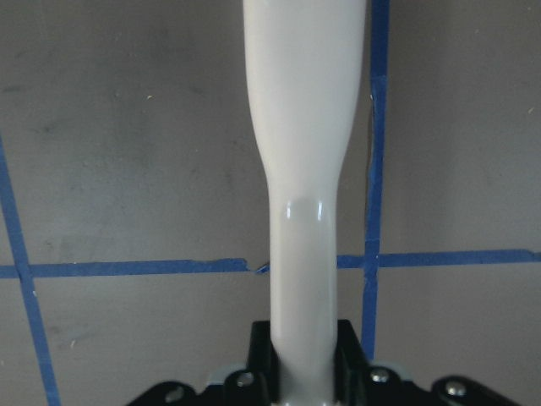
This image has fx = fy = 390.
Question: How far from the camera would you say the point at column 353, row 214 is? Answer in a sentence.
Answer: It's roughly 255 millimeters from the lens.

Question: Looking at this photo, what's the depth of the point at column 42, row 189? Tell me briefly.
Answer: Looks like 252 millimeters.

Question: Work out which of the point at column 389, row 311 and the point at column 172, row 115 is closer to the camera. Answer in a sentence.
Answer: The closer one is the point at column 172, row 115.

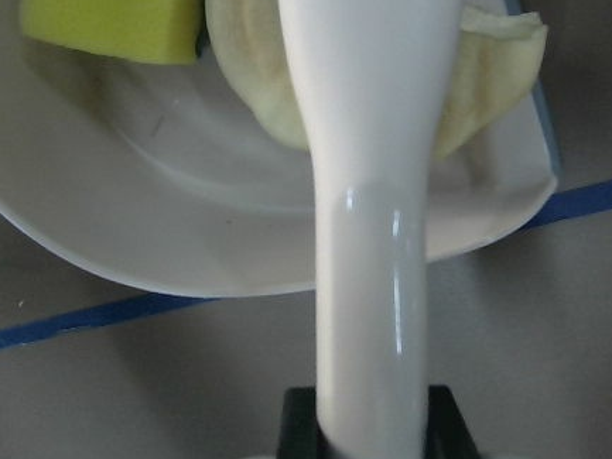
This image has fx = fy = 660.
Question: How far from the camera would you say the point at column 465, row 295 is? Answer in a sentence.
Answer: It's roughly 235 millimeters from the lens.

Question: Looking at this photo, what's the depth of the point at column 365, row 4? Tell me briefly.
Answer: Looks like 126 millimeters.

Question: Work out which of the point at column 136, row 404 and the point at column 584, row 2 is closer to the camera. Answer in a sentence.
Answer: The closer one is the point at column 584, row 2.

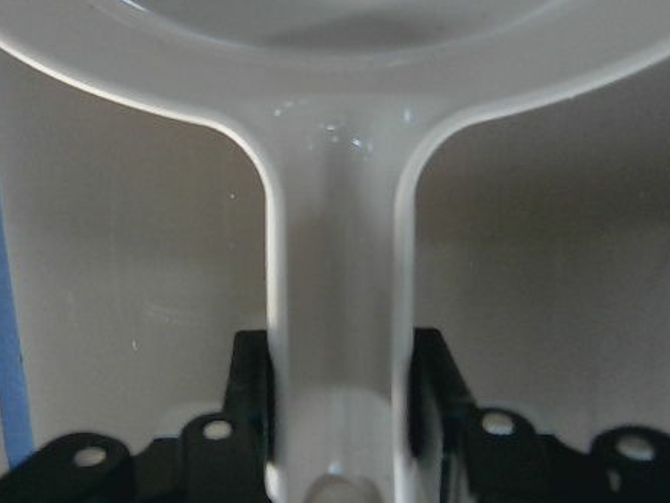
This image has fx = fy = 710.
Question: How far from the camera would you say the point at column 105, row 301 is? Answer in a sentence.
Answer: It's roughly 220 millimeters from the lens.

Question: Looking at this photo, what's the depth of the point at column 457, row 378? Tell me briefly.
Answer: Looks like 133 millimeters.

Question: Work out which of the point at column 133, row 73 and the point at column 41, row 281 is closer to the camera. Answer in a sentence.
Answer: The closer one is the point at column 133, row 73.

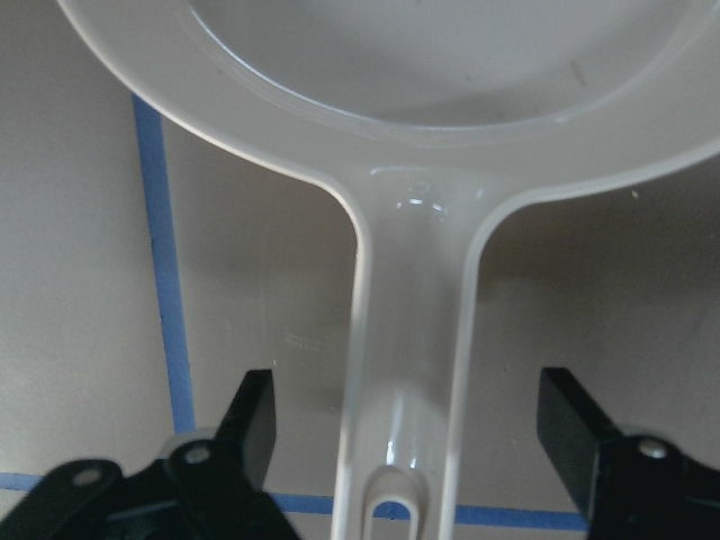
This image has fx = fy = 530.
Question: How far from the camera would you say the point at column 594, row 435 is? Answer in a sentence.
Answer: It's roughly 111 millimeters from the lens.

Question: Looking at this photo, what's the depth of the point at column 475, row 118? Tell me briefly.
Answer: Looks like 182 millimeters.

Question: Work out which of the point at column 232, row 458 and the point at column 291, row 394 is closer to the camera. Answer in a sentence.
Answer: The closer one is the point at column 232, row 458.

